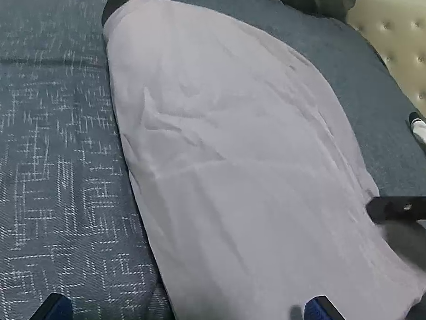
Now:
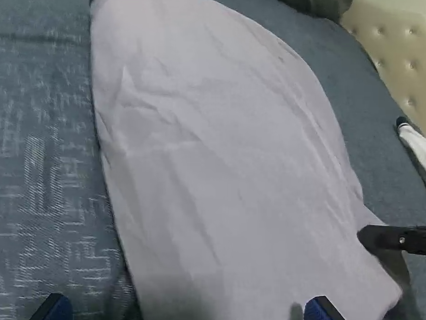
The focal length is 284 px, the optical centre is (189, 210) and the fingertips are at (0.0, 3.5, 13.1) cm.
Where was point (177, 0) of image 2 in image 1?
[189, 17]
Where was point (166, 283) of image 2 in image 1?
[196, 293]
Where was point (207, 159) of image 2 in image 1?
[231, 174]
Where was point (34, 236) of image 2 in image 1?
[71, 256]
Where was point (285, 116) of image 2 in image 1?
[299, 125]
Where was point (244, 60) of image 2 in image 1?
[258, 74]
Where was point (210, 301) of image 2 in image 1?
[235, 306]
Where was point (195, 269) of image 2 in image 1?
[223, 278]
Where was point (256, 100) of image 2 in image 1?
[271, 111]
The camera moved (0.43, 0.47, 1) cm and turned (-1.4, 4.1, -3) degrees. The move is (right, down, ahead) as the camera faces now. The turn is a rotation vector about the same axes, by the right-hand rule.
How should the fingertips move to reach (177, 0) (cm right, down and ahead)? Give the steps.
Match in image 1: (189, 17)
Lens distortion: too large to triangulate
Depth ≈ 20.8 cm
Right of the camera ≈ -1.1 cm
Down from the camera ≈ -19.3 cm
Offset = (right, down, depth) − fingertips = (-1.1, -19.3, 20.8) − (0.0, 3.5, 13.1) = (-1.1, -22.8, 7.7) cm
Between the fingers? no
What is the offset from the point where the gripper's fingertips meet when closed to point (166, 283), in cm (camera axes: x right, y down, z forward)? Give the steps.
Match in image 1: (196, 293)
Lens distortion: small
Corrected for the turn = (196, 293) rotated by (1.4, -4.1, 3) degrees = (172, 285)
Shift in x = 172 − 166 = 6 px, too small to triangulate
Depth ≈ 13.1 cm
Right of the camera = (x − centre x) × depth / focal length = (166 − 189) × 13.1 / 284 = -1.1 cm
Down from the camera = (y − centre y) × depth / focal length = (283 − 210) × 13.1 / 284 = 3.4 cm
Offset = (right, down, depth) − fingertips = (-1.1, 3.4, 13.1) − (0.0, 3.5, 13.1) = (-1.1, -0.1, 0.0) cm
Between the fingers? yes
